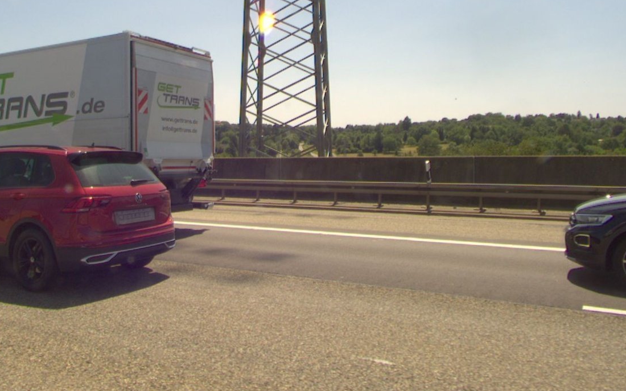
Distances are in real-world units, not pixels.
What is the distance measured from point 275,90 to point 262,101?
4.31 ft

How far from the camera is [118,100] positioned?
9.77 meters

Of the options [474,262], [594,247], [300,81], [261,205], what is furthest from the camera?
[300,81]

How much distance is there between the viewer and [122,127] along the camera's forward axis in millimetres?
9692

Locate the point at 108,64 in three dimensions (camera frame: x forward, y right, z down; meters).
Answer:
(9.84, -3.78, -2.32)

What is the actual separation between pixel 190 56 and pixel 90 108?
2401 millimetres

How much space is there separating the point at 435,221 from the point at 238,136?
3081 centimetres

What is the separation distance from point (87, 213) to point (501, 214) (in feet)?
36.2

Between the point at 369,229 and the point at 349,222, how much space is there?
1.34 meters

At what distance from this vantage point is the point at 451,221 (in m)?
13.9

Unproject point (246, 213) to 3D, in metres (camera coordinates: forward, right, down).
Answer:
(15.23, -1.82, 0.48)

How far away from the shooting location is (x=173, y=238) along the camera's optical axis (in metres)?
7.00

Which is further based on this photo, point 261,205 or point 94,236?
point 261,205

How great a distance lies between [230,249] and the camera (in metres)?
9.17

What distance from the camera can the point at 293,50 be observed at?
42.3 meters

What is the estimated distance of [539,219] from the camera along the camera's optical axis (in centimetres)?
1374

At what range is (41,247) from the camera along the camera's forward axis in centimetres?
609

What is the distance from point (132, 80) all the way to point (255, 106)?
127ft

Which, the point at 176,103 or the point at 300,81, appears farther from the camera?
the point at 300,81

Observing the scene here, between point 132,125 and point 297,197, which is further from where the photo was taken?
point 297,197

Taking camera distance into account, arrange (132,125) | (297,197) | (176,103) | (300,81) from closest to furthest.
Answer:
(132,125) < (176,103) < (297,197) < (300,81)

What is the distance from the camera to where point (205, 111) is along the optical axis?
11784 millimetres

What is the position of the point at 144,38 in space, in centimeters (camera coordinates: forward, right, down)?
(1005, -317, -283)
